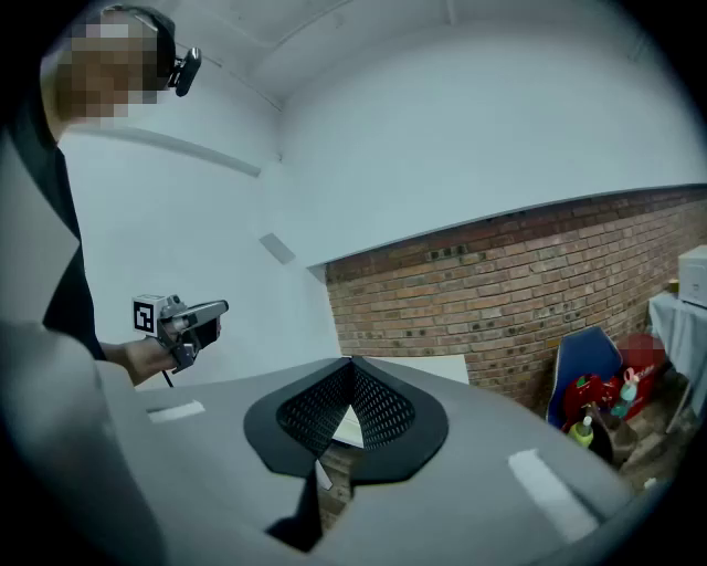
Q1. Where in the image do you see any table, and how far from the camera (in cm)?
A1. (442, 368), 72.1 centimeters

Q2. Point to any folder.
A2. No folder in this image.

